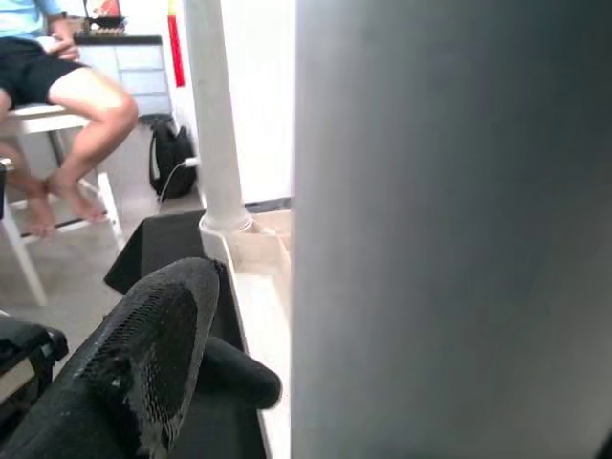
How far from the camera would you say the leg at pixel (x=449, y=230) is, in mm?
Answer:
36 millimeters
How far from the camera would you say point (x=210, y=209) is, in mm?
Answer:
412 millimeters
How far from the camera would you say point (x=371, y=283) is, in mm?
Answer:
41 millimeters
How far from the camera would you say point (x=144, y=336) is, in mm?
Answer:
64 millimeters
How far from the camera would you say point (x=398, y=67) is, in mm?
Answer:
33 millimeters
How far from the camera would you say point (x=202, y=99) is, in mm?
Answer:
376 millimeters
